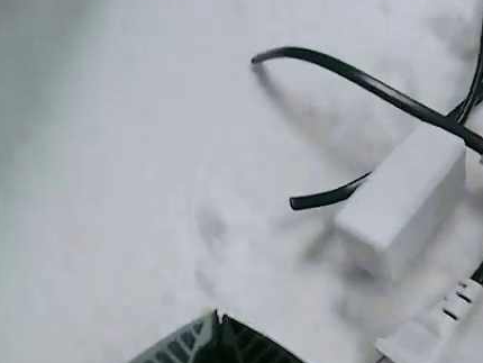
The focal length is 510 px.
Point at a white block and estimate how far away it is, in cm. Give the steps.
Location: (400, 200)
Opposite edges: (356, 261), (455, 138)
Apparent size = sqrt((455 - 356)^2 + (261 - 138)^2) = 158 px
Physical size: about 4.5 cm
Distance = focal length * physical size / apparent size = 510 * 4.5 / 158 = 14.5 cm
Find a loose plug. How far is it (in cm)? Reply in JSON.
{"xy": [420, 348], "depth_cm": 15.0}
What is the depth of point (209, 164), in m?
0.198
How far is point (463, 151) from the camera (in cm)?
14.2
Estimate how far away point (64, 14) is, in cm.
24.6
